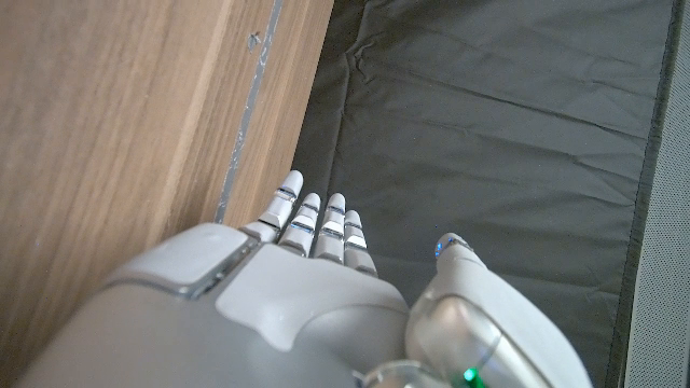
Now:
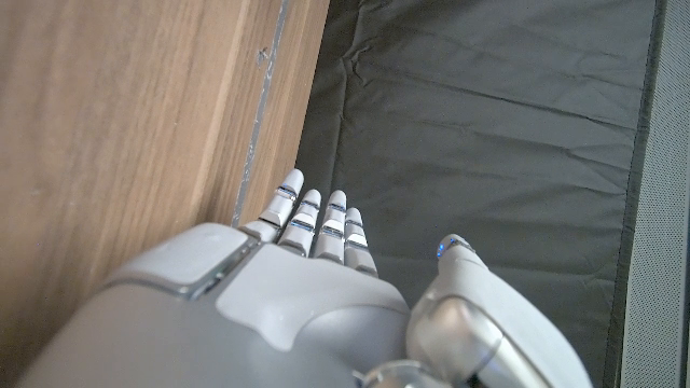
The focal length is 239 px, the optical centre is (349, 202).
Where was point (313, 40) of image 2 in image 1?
[315, 33]
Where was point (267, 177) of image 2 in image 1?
[260, 167]
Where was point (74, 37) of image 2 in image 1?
out of view
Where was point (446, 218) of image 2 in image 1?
[447, 220]
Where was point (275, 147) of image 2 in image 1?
[270, 137]
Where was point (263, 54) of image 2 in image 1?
[256, 38]
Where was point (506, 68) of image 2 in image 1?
[513, 70]
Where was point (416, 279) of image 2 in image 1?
[415, 279]
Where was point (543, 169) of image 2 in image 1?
[548, 176]
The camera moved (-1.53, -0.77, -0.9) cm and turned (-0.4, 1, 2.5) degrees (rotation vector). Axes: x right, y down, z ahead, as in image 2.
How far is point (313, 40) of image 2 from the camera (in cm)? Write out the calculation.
Same point in image 1: (315, 33)
Lens distortion: small, but non-square pixels can throw off triangulation
Depth ≈ 45.8 cm
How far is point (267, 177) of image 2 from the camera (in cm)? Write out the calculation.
Same point in image 1: (260, 167)
Lens distortion: small
Without the rotation = (260, 167) rotated by (0.4, -1, -2.5) degrees = (254, 169)
Disparity in x = 254 - 267 = -13 px
Pixels from centre = 254 - 349 = -95 px
Depth = (focal length * move right - pixels from centre * move ahead) / disparity = (239 * (-1.53) - (-95) * (-0.9)) / (-13) = (-365.67 - 85.5) / (-13) = -451.17 / (-13) = 34.7 cm
